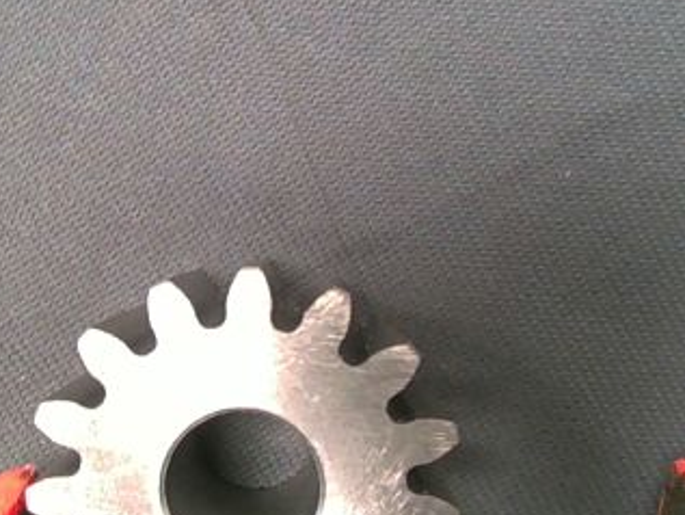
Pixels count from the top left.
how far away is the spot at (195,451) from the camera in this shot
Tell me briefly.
Maybe 9.8 centimetres.
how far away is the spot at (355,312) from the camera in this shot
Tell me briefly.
Maybe 10.3 centimetres.
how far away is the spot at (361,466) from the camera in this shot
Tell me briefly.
Maybe 8.8 centimetres.
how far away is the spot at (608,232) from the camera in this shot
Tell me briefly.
Maybe 10.4 centimetres.
